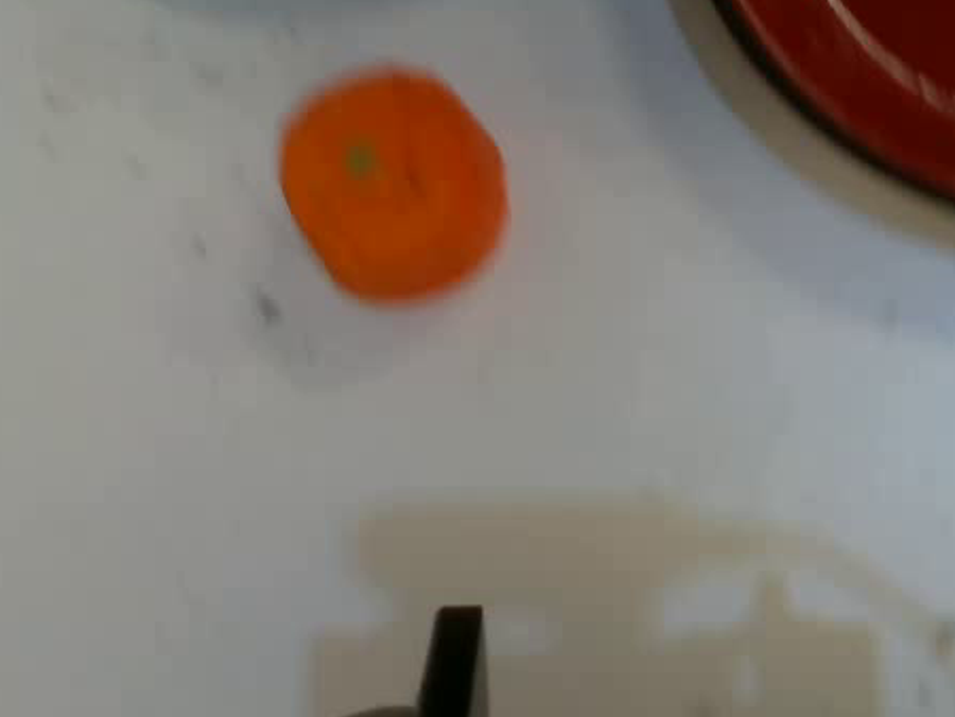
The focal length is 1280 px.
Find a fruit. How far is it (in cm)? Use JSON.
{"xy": [393, 187], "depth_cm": 33.9}
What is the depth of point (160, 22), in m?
0.407
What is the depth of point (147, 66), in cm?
40.7
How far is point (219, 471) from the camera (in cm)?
39.6
